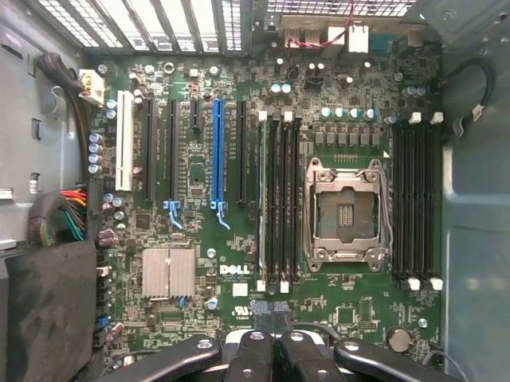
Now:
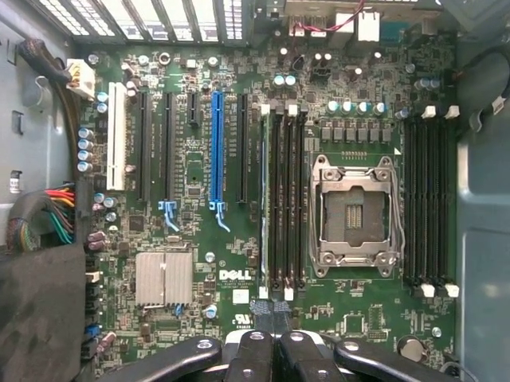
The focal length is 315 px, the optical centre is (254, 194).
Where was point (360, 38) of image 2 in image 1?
[351, 50]
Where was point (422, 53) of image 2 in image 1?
[409, 63]
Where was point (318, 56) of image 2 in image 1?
[312, 66]
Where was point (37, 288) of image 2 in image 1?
[55, 279]
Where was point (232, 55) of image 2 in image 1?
[232, 64]
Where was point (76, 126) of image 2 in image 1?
[87, 131]
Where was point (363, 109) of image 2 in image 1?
[354, 115]
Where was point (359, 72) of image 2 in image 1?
[350, 80]
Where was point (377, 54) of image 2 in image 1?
[367, 64]
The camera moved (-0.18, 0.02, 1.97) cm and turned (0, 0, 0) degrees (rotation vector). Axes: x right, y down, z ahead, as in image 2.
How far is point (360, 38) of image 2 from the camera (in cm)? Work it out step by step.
Match in image 1: (351, 50)
Lens distortion: small
Corrected for the turn = (351, 50) rotated by (0, 0, 0) degrees = (351, 50)
Parallax in y = 50 - 38 = 12 px
Pixels from centre = 50 - 194 = -144 px
Depth = (focal length * move down - pixels from centre * move ahead) / parallax = (315 * 0.02 - (-144) * 1.97) / 12 = (6.3 - (-283.68)) / 12 = 289.98 / 12 = 24.2 cm
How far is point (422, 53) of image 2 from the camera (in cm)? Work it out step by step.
Match in image 1: (409, 63)
Lens distortion: small
Corrected for the turn = (409, 63) rotated by (0, 0, 0) degrees = (409, 63)
Parallax in x = 409 - 422 = -13 px
Pixels from centre = 409 - 254 = 155 px
Depth = (focal length * move right - pixels from centre * move ahead) / parallax = (315 * (-0.18) - 155 * 1.97) / (-13) = (-56.7 - 305.35) / (-13) = -362.05 / (-13) = 27.9 cm
